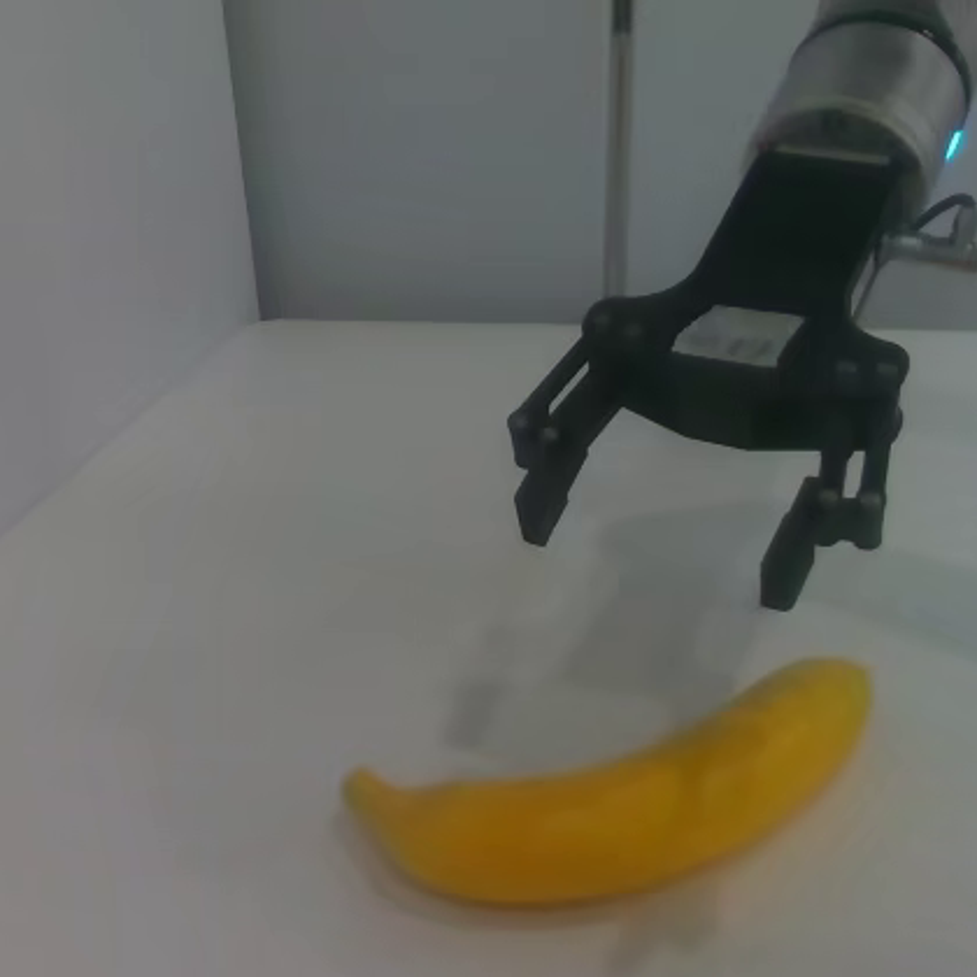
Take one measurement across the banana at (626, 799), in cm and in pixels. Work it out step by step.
True span ≈ 15.9 cm
Edges: (390, 857), (858, 743)
Span in pixels = √((858 − 390)² + (857 − 743)²) = 482 px
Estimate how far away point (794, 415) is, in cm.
41.9
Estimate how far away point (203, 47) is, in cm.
85.2
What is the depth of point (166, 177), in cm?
81.9
